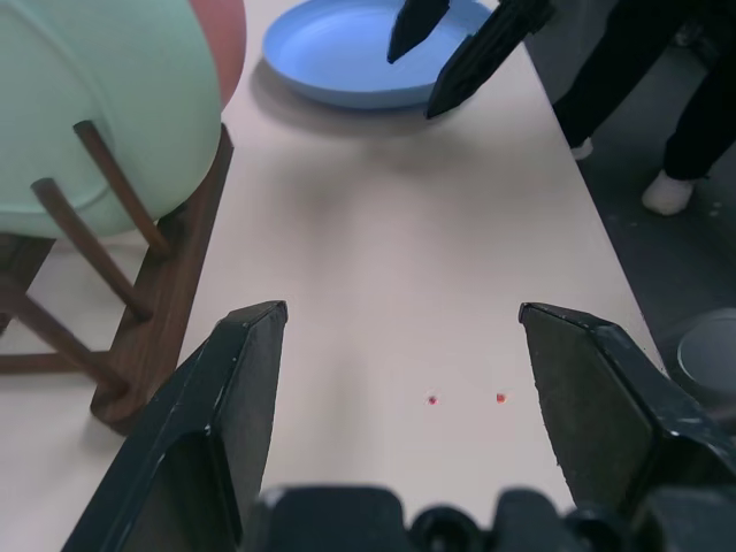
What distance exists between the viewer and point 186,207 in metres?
0.255

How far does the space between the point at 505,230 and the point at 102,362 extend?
0.207 metres

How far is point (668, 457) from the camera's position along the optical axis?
0.061m

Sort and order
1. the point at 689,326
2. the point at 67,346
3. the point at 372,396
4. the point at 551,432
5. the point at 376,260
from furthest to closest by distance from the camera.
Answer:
the point at 689,326, the point at 376,260, the point at 372,396, the point at 67,346, the point at 551,432

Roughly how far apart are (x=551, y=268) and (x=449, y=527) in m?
0.204

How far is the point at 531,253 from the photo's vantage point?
0.243m

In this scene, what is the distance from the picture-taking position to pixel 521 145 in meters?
0.299

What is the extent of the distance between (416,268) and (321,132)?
0.456 ft

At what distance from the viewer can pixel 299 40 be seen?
39.1cm

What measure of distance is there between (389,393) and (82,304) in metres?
0.172

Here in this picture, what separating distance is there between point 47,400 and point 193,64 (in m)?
0.165

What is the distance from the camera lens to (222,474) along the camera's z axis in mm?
63

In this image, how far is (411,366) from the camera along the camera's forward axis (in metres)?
0.206

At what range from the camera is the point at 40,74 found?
6.35 inches

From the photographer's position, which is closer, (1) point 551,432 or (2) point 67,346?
(1) point 551,432

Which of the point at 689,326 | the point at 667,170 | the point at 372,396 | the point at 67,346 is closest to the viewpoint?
the point at 67,346

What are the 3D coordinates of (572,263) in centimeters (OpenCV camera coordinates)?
(10.8, -0.8, 23.8)

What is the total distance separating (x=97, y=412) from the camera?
0.602 ft

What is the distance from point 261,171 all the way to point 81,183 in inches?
4.65

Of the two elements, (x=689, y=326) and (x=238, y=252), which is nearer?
(x=238, y=252)

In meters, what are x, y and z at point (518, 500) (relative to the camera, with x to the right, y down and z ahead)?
(0.018, 0.027, 0.055)

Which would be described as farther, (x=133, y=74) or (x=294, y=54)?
(x=294, y=54)

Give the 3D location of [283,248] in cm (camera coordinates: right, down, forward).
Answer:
(-4.8, -1.7, 25.5)
